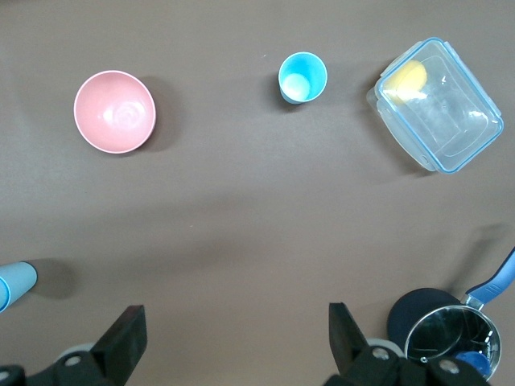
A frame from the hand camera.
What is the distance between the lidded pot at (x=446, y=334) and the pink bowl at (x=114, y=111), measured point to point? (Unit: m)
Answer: 0.737 m
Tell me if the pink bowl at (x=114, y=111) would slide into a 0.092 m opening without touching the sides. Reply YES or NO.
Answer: NO
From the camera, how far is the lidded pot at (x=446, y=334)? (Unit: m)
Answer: Its depth is about 0.582 m.
